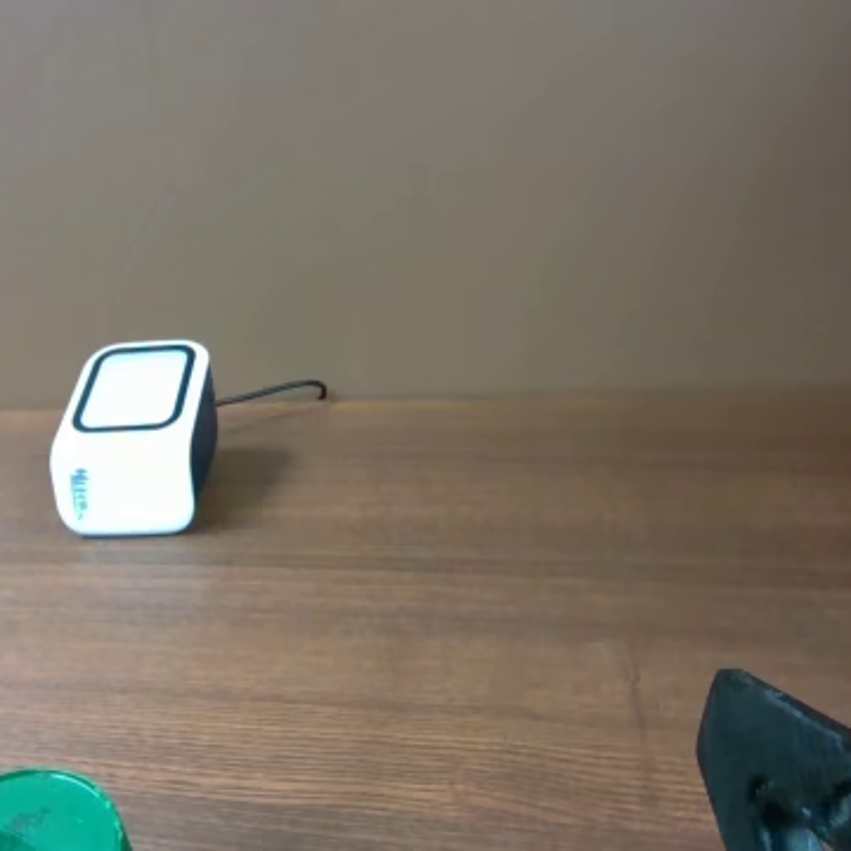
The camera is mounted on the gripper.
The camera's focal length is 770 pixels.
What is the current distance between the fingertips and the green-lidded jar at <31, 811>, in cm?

15.7

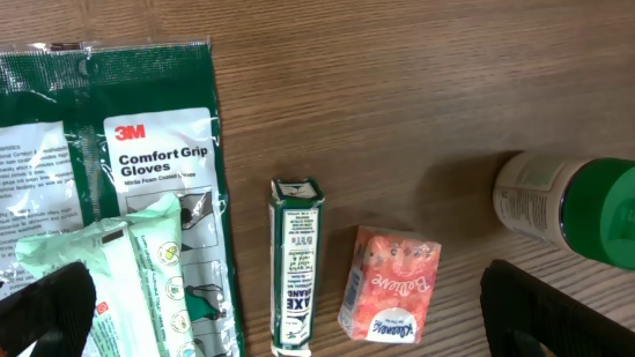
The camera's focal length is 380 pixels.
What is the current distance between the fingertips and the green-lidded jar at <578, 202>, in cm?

21.8

